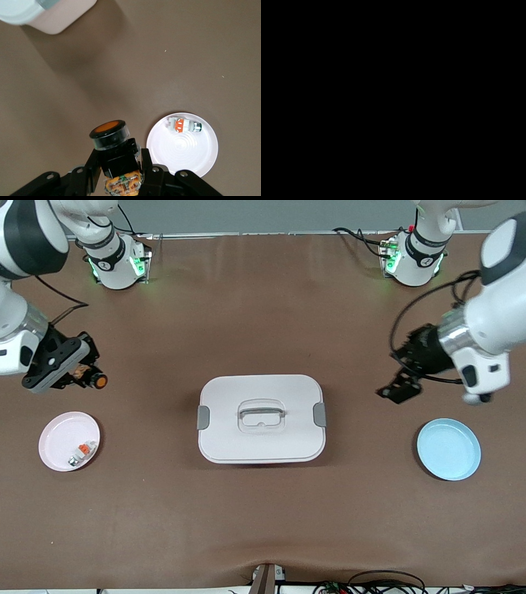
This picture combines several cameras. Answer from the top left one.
Estimate depth: the plate at pixel [183, 153].
Answer:
0.424 meters
Quick one: depth of the switch at pixel [110, 133]?
Answer:
0.130 meters
what depth is point [57, 17] at
Answer:
0.359 meters
Tell me the distance from the camera to point [230, 69].
Answer:
0.414 meters
How far apart, point to point, are point [104, 56] and point [172, 95]?
Answer:
0.213 meters
What's the camera depth reading for point [172, 95]?
Answer:
0.426 meters
how far away is point [32, 64] from the camera in this shot
Answer:
0.450 meters
